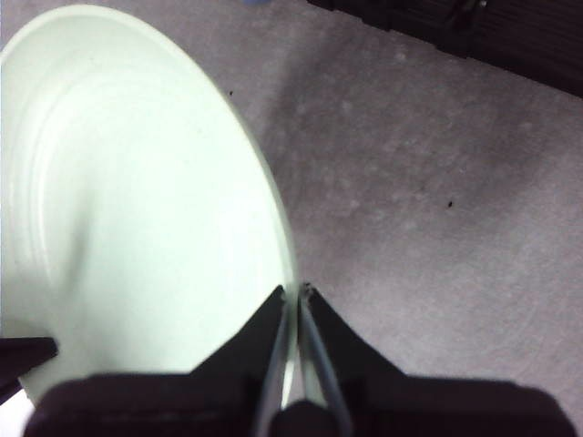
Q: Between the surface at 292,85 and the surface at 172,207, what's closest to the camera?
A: The surface at 172,207.
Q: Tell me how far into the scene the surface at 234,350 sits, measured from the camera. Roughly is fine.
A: 3 inches.
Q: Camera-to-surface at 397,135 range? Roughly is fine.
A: 13 inches.
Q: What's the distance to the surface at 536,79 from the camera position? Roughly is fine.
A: 12 inches.
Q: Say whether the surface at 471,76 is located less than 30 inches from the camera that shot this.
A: Yes.
